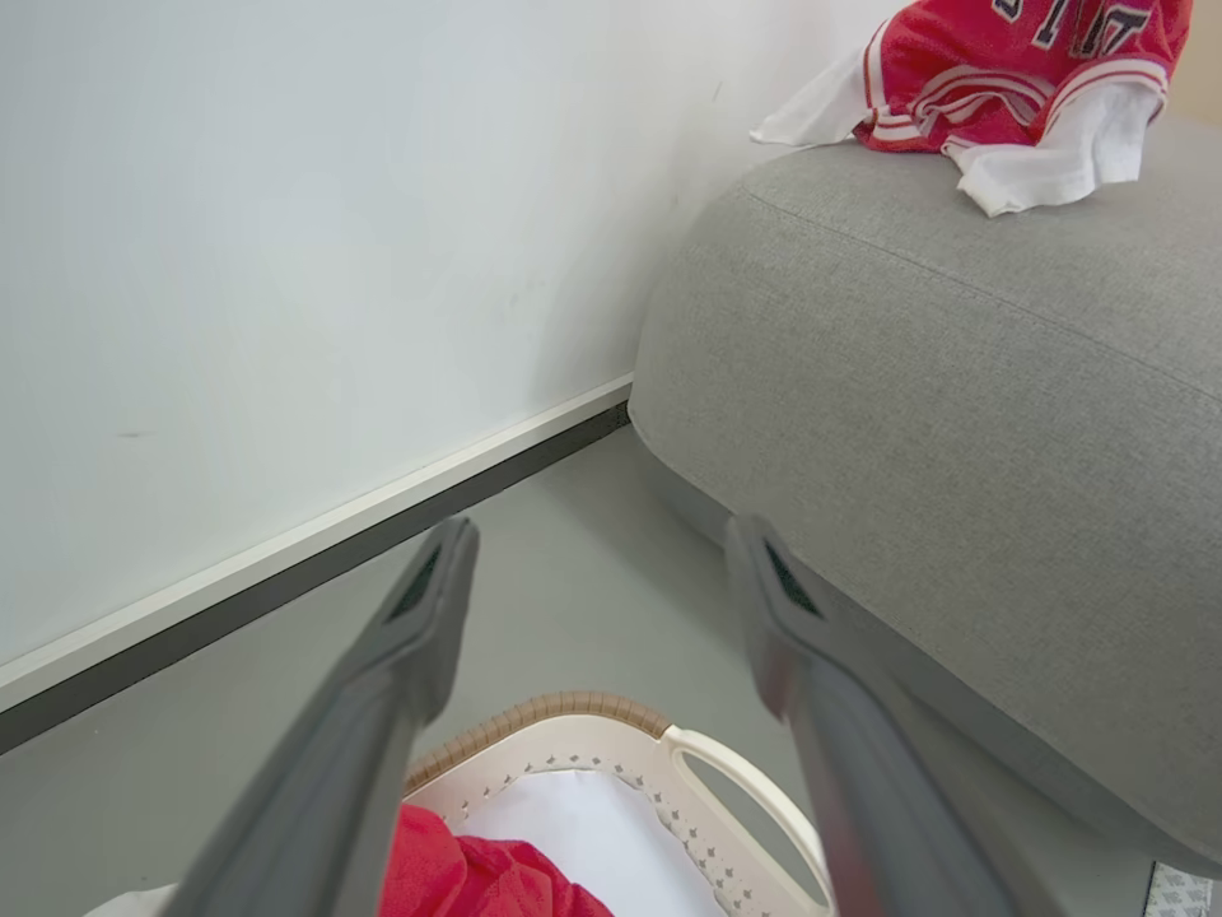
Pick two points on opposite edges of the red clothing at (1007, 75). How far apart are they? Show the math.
True size ≈ 17.8 cm
Opposite edges: (862, 75), (1169, 75)
Size in the image = 1169 - 862 = 307 px
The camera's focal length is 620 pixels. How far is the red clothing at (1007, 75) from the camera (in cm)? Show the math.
Distance = focal length · true size / size in the image = 620 · 17.8 / 307 = 35.9 cm
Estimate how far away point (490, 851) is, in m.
0.273
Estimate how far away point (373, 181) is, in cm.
38.4
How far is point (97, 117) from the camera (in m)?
0.275
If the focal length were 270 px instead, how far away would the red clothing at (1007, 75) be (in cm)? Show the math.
Distance = focal length · true size / size in the image = 270 · 17.8 / 307 = 15.7 cm
